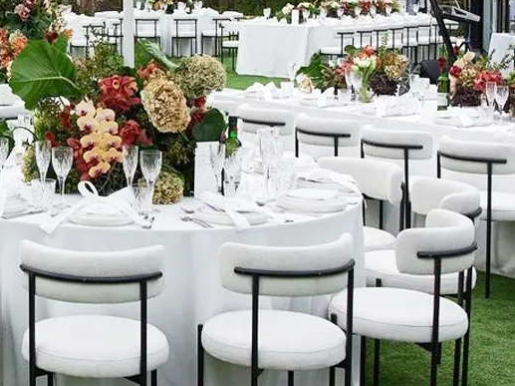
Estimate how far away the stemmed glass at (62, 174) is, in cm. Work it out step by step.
Edge pixels: (61, 146), (61, 203)
Actual size ≈ 21.3 cm
Size in pixels = 203 - 146 = 57 px
Focal length ≈ 1220 px
Depth = focal length · actual size / size in pixels = 1220 · 21.3 / 57 = 455.9 cm
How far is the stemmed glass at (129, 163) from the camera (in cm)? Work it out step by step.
Edge pixels: (130, 145), (130, 187)
Actual size ≈ 15.5 cm
Size in pixels = 187 - 145 = 42 px
Depth = focal length · actual size / size in pixels = 1220 · 15.5 / 42 = 450.2 cm
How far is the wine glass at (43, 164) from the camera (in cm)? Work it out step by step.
Edge pixels: (42, 141), (42, 182)
Actual size ≈ 15.5 cm
Size in pixels = 182 - 141 = 41 px
Depth = focal length · actual size / size in pixels = 1220 · 15.5 / 41 = 461.2 cm
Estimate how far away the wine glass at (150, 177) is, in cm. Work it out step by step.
Edge pixels: (149, 148), (149, 213)
Actual size ≈ 23.4 cm
Size in pixels = 213 - 148 = 65 px
Depth = focal length · actual size / size in pixels = 1220 · 23.4 / 65 = 439.2 cm
